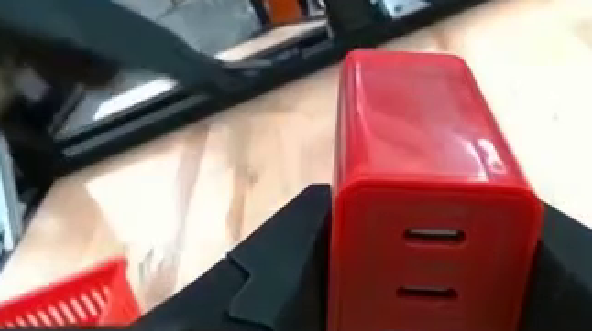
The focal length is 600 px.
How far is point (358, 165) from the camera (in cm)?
8.2
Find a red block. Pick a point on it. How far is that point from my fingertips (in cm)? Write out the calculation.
Where the fingertips would meet: at (407, 206), depth ≈ 10.9 cm
Red block: at (438, 205), depth ≈ 7.8 cm
Ahead = object depth − fingertip depth = 7.8 − 10.9 = -3.1 cm
Right of the fingertips ≈ 0.1 cm
Down from the fingertips ≈ -0.5 cm
Total distance = √(ahead² + right² + down²) = √((-3.1)² + 0.1² + (-0.5)²) = 3.1 cm
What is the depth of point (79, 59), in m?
0.144
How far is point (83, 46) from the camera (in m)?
0.139
